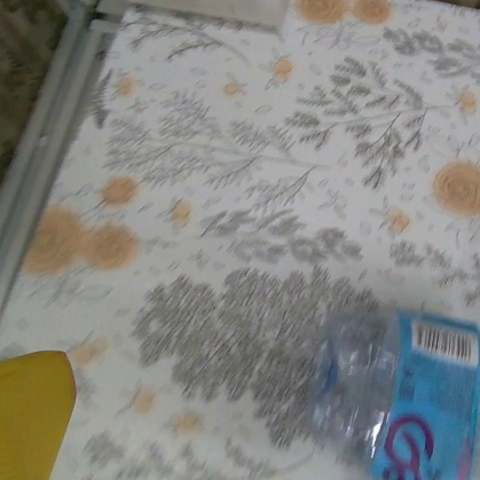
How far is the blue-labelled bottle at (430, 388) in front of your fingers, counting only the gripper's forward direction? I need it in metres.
Something like 0.093m.

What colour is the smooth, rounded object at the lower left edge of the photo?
The object is yellow.

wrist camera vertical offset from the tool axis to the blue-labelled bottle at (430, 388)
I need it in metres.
It's 0.110m down.

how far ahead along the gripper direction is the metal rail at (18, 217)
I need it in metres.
It's 0.217m.

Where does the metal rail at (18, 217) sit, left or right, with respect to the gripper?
Left for the metal rail at (18, 217).

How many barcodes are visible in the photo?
One barcode is visible.

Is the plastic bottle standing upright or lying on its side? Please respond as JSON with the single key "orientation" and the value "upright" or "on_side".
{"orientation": "on_side"}

